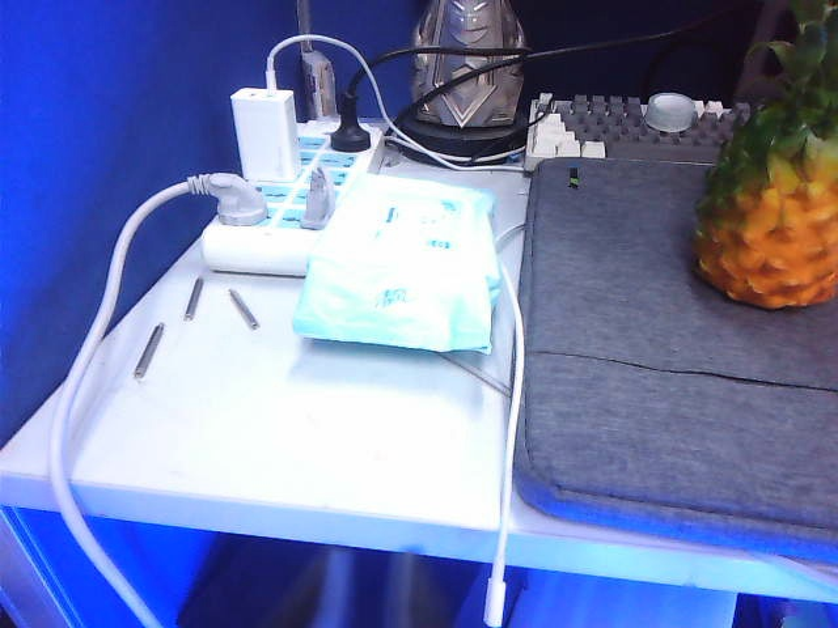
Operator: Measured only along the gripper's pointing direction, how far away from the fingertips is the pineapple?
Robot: The pineapple: 27.3 centimetres.
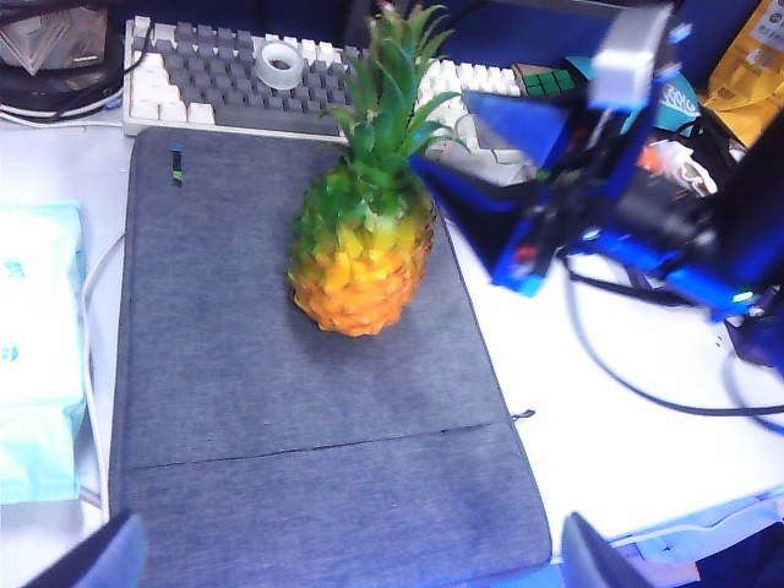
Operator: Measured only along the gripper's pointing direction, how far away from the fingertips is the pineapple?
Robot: The pineapple: 25.9 centimetres.
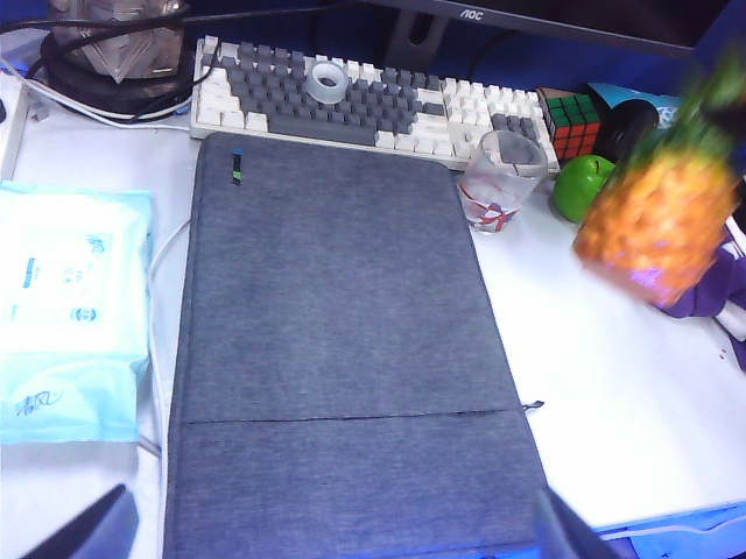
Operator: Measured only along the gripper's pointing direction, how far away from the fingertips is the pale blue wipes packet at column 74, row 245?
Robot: The pale blue wipes packet at column 74, row 245: 28.9 centimetres.
